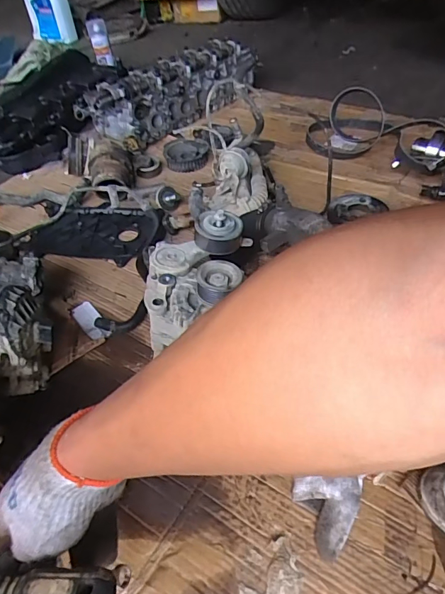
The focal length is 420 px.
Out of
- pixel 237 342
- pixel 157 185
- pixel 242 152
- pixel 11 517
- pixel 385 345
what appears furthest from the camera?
pixel 157 185

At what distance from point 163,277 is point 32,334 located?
0.18 metres

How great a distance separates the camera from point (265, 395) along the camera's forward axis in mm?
160

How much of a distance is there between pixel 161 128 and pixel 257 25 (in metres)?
0.97

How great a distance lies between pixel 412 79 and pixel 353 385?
1442 millimetres

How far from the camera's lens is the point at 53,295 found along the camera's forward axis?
0.75m

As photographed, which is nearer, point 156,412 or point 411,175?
point 156,412

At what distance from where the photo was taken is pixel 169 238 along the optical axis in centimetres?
83.7

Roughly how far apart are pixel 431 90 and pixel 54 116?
109.2 cm

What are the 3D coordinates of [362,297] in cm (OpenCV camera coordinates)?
(4.5, 0.0, 13.7)

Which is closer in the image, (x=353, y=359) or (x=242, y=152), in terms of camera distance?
(x=353, y=359)

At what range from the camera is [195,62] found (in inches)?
43.71

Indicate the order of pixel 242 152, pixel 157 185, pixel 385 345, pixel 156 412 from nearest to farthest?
1. pixel 385 345
2. pixel 156 412
3. pixel 242 152
4. pixel 157 185

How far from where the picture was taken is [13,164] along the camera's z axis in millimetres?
997

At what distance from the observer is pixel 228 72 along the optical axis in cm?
115.9

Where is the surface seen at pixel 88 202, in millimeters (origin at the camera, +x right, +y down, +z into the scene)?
(-290, -205, 917)

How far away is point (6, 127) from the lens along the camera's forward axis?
1.02 meters

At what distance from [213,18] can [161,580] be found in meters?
1.93

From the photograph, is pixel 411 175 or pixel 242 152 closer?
pixel 242 152

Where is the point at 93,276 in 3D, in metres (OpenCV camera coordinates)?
(-0.237, -0.038, 0.778)

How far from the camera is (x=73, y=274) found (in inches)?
30.79

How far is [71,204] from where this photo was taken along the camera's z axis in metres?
0.90

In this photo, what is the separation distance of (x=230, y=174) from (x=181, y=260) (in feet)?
0.90
